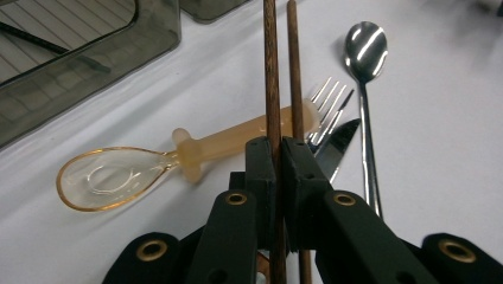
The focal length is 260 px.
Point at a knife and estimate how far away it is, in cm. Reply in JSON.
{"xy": [329, 155], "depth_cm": 15.2}
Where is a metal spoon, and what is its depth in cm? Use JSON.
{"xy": [365, 44], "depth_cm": 19.6}
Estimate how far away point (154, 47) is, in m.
0.162
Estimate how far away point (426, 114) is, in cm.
19.1
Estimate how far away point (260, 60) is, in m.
0.189
